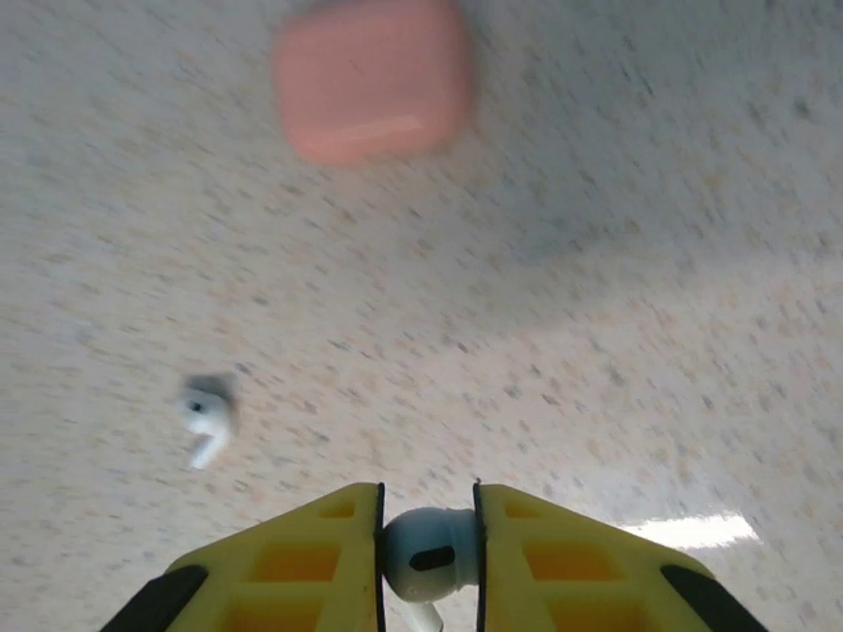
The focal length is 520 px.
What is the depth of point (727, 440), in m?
0.150
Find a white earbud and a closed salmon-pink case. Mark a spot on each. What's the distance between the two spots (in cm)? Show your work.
White earbud: pixel (430, 553), depth ≈ 8.5 cm
Closed salmon-pink case: pixel (373, 79), depth ≈ 14.2 cm
Gap in the image plane ≈ 10.6 cm
Depth gap = 14.2 - 8.5 = 5.7 cm
Total distance = sqrt(gap in the image plane^2 + depth gap^2) = sqrt(10.6^2 + 5.7^2) = 12.0 cm
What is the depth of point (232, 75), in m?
0.175
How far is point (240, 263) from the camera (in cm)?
18.3
